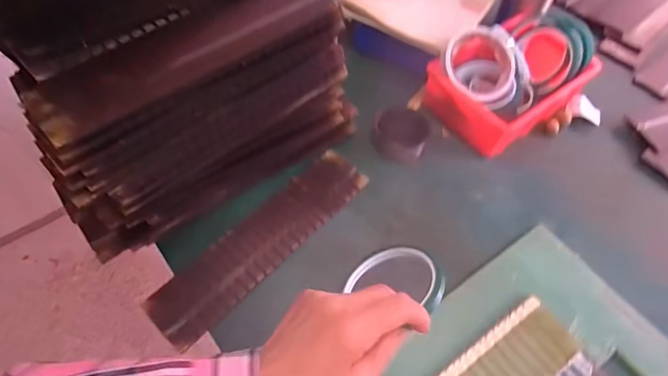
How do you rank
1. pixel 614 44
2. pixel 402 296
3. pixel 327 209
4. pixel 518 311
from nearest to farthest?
pixel 402 296 < pixel 518 311 < pixel 327 209 < pixel 614 44

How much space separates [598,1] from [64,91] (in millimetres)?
826

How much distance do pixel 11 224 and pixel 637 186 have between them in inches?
71.30

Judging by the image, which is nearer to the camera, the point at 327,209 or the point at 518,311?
the point at 518,311

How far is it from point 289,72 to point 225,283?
0.22 metres

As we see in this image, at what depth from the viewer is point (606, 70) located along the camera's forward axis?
2.052 ft

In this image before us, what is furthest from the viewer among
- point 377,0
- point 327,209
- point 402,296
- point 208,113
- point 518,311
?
point 377,0

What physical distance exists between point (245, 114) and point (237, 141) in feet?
0.09

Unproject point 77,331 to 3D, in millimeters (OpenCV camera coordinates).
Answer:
(-667, 373, 1076)

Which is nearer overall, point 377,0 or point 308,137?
point 308,137

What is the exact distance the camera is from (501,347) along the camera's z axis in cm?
38.9

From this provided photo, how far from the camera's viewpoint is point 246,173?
45.8cm

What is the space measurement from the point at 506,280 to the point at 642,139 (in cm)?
29.4

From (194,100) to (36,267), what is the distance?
114.2cm

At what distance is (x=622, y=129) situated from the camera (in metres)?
0.55

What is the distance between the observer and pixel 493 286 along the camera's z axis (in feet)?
1.42

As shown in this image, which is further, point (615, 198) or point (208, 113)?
point (615, 198)

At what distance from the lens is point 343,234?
0.45 meters

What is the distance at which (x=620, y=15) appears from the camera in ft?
2.30

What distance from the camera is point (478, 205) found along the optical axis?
0.49m

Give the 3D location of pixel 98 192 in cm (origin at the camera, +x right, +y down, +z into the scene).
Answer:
(-18.2, 0.4, 32.0)

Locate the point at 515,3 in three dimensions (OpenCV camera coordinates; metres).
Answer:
(0.266, -0.270, 0.606)

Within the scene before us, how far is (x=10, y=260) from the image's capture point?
117.0 cm
